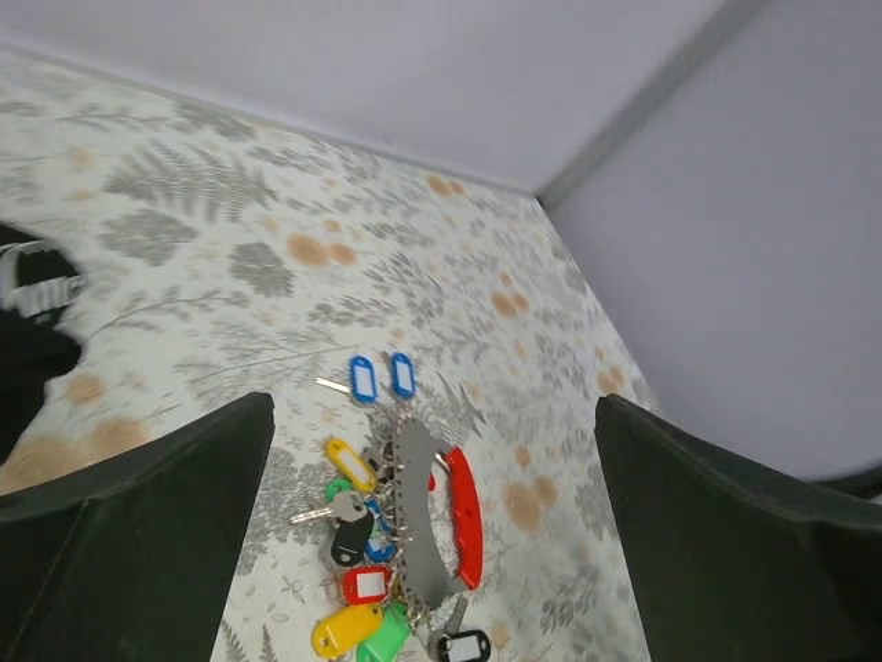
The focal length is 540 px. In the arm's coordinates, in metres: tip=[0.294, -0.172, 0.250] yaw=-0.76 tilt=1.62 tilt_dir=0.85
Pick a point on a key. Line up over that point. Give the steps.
Key: pixel (347, 506)
Where the gripper would land: (176, 615)
Error right in the picture: about 0.087 m
Error up in the picture: about 0.084 m
Picture right, in the arm's axes = (cos(yaw), sin(yaw)) = (cos(-0.76), sin(-0.76)) = (0.725, -0.689)
Picture up, in the arm's axes = (-sin(yaw), cos(yaw)) = (0.689, 0.725)
Move = error right * picture right + error up * picture up = 0.087 * (0.725, -0.689) + 0.084 * (0.689, 0.725) = (0.121, 0.001) m
Target = tip + move = (0.294, -0.172) + (0.121, 0.001) = (0.415, -0.171) m
Distance to move = sqrt(0.121^2 + 0.001^2) = 0.121 m
Lined up to begin with (within 0.02 m)? 0.121 >= 0.02, so no
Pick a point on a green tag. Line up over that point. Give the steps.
Green tag: pixel (393, 633)
Where the gripper would land: (176, 615)
Error right in the picture: about 0.135 m
Error up in the picture: about 0.011 m, ignoring height (the point only appears below the landing spot because of the viewpoint)
Picture right, in the arm's axes = (cos(yaw), sin(yaw)) = (cos(-0.76), sin(-0.76)) = (0.725, -0.689)
Picture up, in the arm's axes = (-sin(yaw), cos(yaw)) = (0.689, 0.725)
Move = error right * picture right + error up * picture up = 0.135 * (0.725, -0.689) + 0.011 * (0.689, 0.725) = (0.105, -0.085) m
Target = tip + move = (0.294, -0.172) + (0.105, -0.085) = (0.399, -0.257) m
Distance to move = sqrt(0.105^2 + (-0.085)^2) = 0.135 m
Lined up to begin with (within 0.02 m)? 0.135 >= 0.02, so no
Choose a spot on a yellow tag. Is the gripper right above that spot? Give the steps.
Yellow tag: pixel (353, 468)
Where the gripper would land: (176, 615)
Error right in the picture: about 0.091 m
Error up in the picture: about 0.118 m
Picture right, in the arm's axes = (cos(yaw), sin(yaw)) = (cos(-0.76), sin(-0.76)) = (0.725, -0.689)
Picture up, in the arm's axes = (-sin(yaw), cos(yaw)) = (0.689, 0.725)
Move = error right * picture right + error up * picture up = 0.091 * (0.725, -0.689) + 0.118 * (0.689, 0.725) = (0.147, 0.023) m
Target = tip + move = (0.294, -0.172) + (0.147, 0.023) = (0.441, -0.149) m
Distance to move = sqrt(0.147^2 + 0.023^2) = 0.149 m
Lined up (within 0.02 m)? 0.149 >= 0.02, so no
